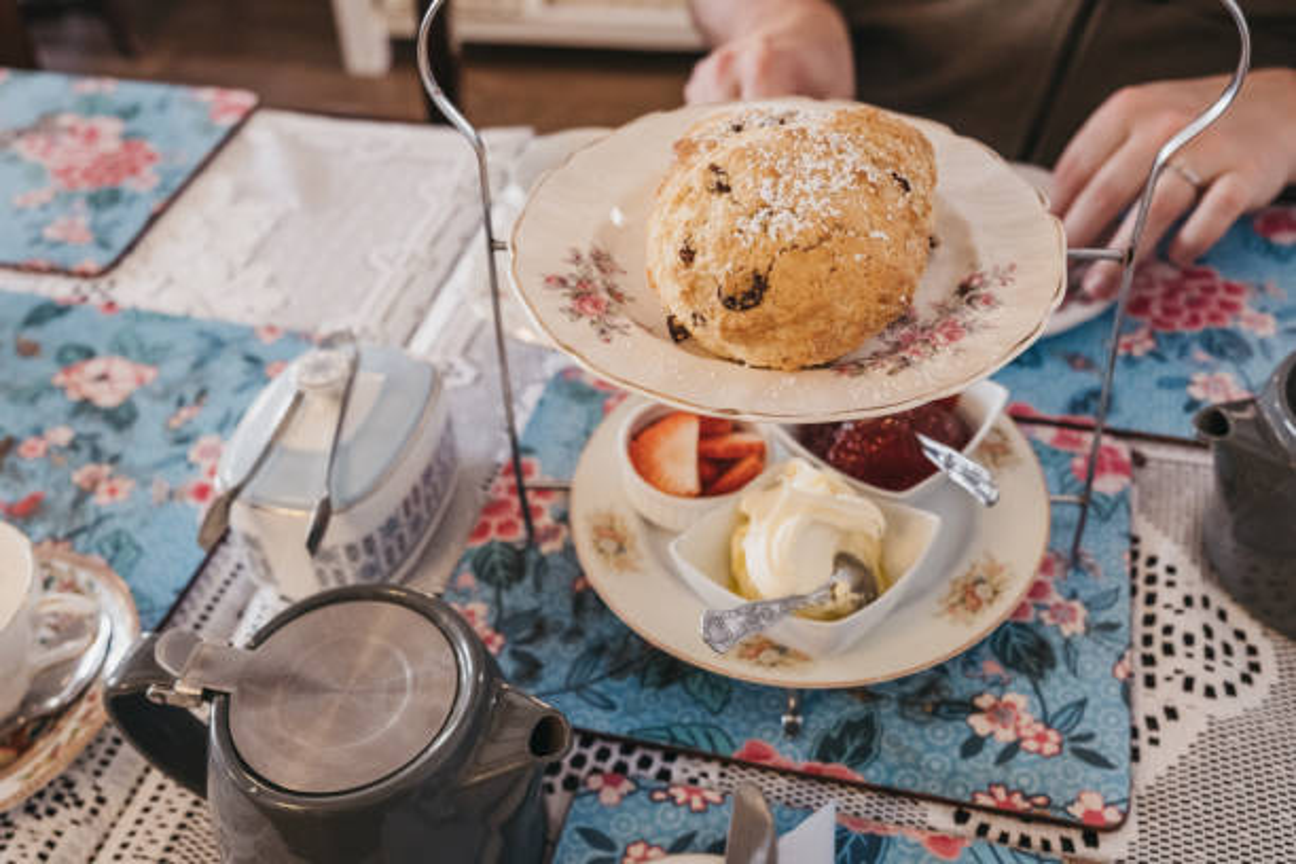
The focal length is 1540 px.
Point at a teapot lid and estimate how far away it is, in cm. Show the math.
Location: (329, 691)
Edges: (164, 666), (458, 687)
Span in pixels = sqrt((458 - 164)^2 + (687 - 666)^2) = 295 px
Real span: about 9.1 cm
Distance from the camera = focal length * real span / span in pixels = 1540 * 9.1 / 295 = 47.5 cm
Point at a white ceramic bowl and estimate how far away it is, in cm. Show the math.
Location: (795, 630)
Edges: (676, 568), (915, 572)
Span in pixels = sqrt((915 - 676)^2 + (572 - 568)^2) = 239 px
Real span: about 8.7 cm
Distance from the camera = focal length * real span / span in pixels = 1540 * 8.7 / 239 = 56.1 cm
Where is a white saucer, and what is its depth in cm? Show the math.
Location: (896, 644)
Edges: (587, 577), (1036, 568)
Span in pixels = sqrt((1036 - 587)^2 + (577 - 568)^2) = 449 px
Real span: about 17.1 cm
Distance from the camera = focal length * real span / span in pixels = 1540 * 17.1 / 449 = 58.7 cm
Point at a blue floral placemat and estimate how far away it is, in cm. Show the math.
Location: (873, 733)
Edges: (454, 587), (1127, 708)
Span in pixels = sqrt((1127 - 454)^2 + (708 - 587)^2) = 684 px
Real span: about 25.7 cm
Distance from the camera = focal length * real span / span in pixels = 1540 * 25.7 / 684 = 57.9 cm
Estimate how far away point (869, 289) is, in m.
0.508
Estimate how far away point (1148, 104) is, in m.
0.735
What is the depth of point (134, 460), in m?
0.678
